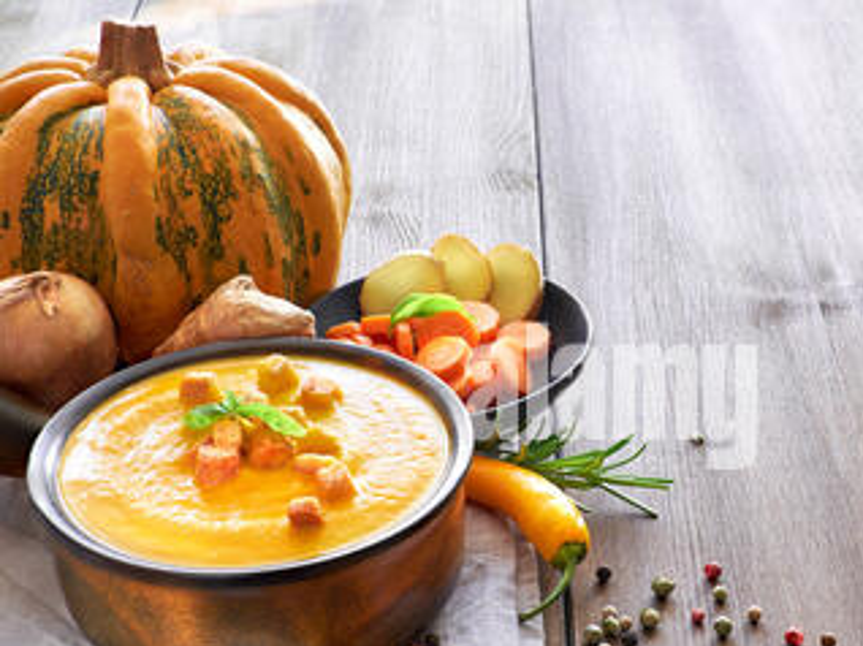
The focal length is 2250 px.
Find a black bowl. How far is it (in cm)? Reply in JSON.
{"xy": [560, 356], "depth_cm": 89.6}
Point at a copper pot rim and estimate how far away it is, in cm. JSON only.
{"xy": [256, 571], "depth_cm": 72.2}
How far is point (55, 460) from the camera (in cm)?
77.5
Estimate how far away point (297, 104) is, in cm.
94.2
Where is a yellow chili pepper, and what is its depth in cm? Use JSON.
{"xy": [533, 517], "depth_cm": 82.2}
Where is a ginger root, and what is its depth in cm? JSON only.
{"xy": [240, 318], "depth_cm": 84.3}
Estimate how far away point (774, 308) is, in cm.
99.8
